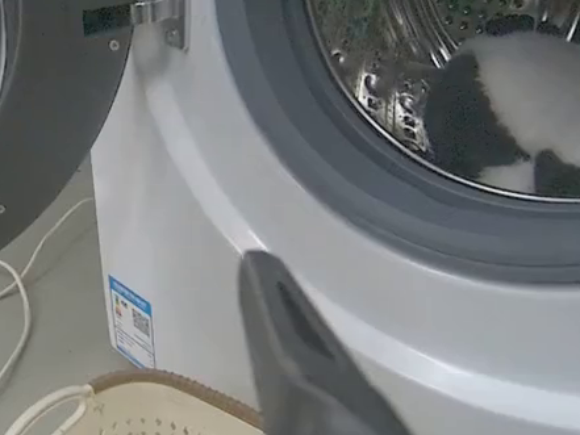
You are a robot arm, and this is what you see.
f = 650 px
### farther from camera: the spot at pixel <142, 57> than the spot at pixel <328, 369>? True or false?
True

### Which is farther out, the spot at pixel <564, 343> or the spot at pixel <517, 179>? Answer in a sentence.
Of the spot at pixel <564, 343> and the spot at pixel <517, 179>, the more distant from the viewpoint is the spot at pixel <517, 179>.

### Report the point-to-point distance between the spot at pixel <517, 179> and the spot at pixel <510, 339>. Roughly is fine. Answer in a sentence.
The distance separating the spot at pixel <517, 179> and the spot at pixel <510, 339> is roughly 19cm.

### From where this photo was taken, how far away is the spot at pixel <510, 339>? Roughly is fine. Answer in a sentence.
The camera is separated from the spot at pixel <510, 339> by 43cm.

